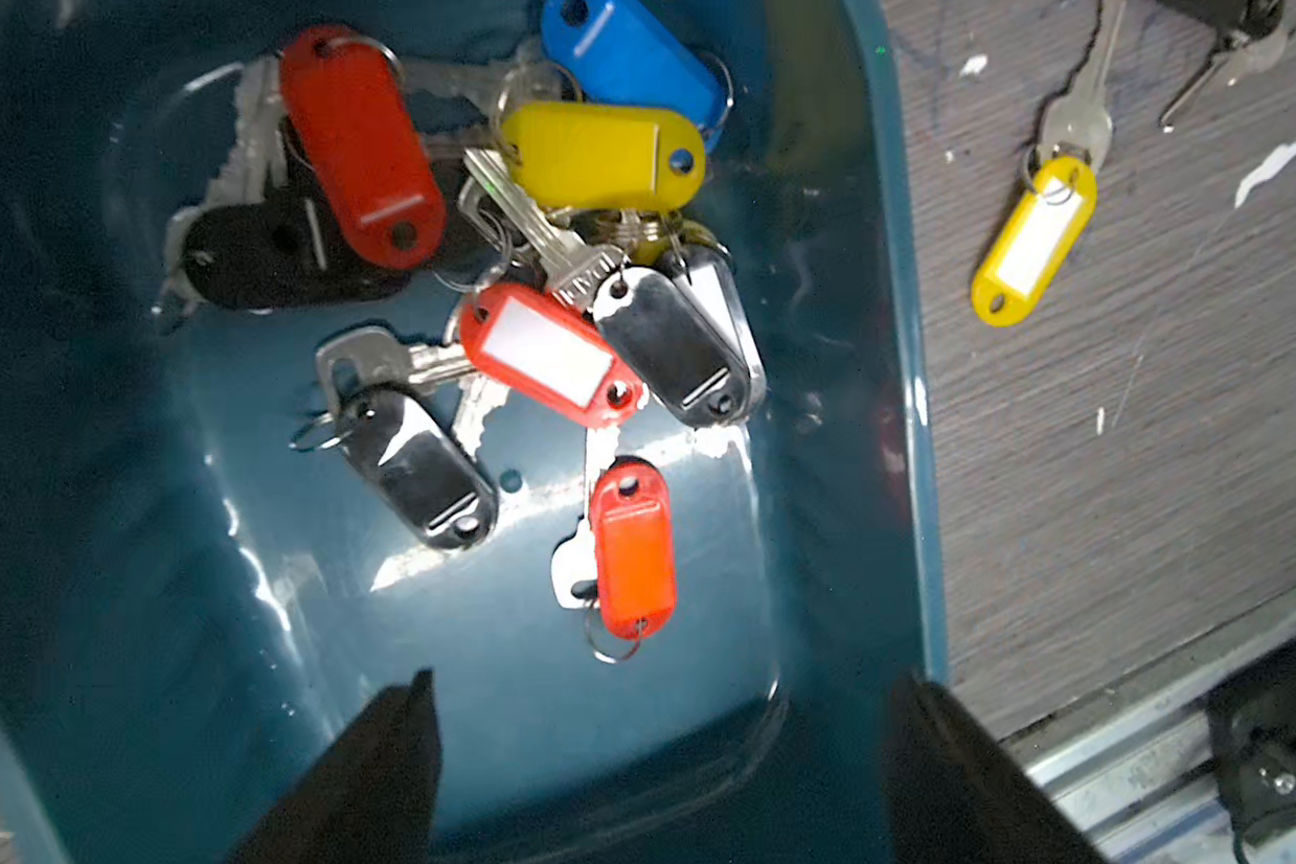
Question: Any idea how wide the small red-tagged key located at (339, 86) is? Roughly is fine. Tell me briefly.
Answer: It measures about 2 centimeters.

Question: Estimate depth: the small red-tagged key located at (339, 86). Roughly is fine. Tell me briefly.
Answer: About 14 centimeters.

